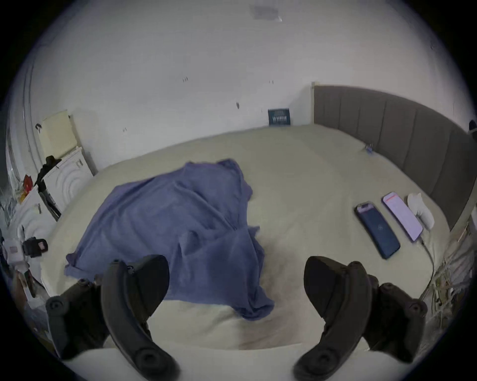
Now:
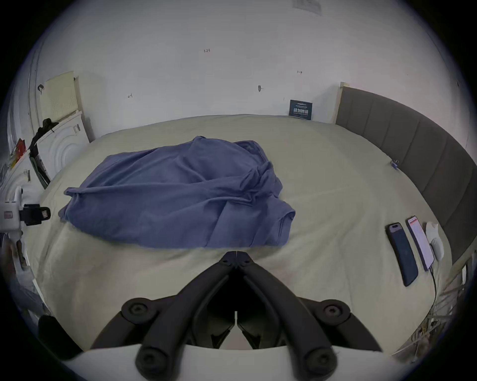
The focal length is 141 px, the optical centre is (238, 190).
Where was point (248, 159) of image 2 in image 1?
[227, 174]
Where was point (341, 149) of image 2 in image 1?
[313, 148]
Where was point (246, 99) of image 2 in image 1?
[228, 118]
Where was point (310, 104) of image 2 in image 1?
[287, 110]
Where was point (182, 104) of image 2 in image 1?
[172, 132]
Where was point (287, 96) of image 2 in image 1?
[264, 107]
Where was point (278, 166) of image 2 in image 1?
[252, 175]
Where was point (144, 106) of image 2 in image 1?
[139, 137]
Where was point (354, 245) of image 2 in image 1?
[316, 227]
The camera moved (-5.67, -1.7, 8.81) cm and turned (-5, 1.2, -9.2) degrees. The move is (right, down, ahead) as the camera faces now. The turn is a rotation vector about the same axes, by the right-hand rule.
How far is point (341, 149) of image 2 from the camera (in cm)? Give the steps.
Match in image 1: (313, 148)
Lens distortion: too large to triangulate
Depth by eye ≈ 42.8 cm
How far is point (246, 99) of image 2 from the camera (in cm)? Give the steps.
Match in image 1: (228, 118)
Lens distortion: too large to triangulate
Depth by eye ≈ 81.9 cm
